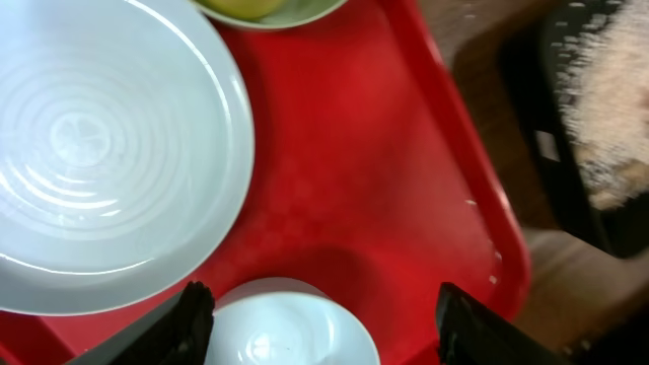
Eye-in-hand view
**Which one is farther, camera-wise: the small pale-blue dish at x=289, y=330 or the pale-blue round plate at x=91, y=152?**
the small pale-blue dish

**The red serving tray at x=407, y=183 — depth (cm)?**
about 22.6 cm

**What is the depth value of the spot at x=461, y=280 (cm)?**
about 24.7 cm

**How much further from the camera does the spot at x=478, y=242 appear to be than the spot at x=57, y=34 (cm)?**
about 7.9 cm

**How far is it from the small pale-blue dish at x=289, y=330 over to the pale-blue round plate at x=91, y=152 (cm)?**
about 16.1 cm

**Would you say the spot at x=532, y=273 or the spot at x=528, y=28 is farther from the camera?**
the spot at x=532, y=273

